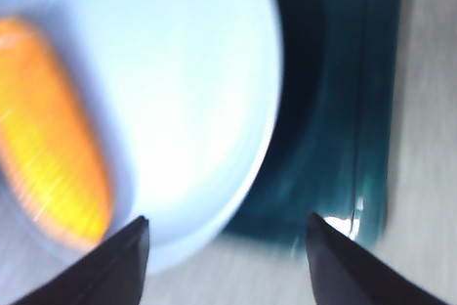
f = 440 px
<question>Give me the fingertip distance to the orange-yellow corn. (Unit: meters) Just the number.</question>
<answer>0.165</answer>
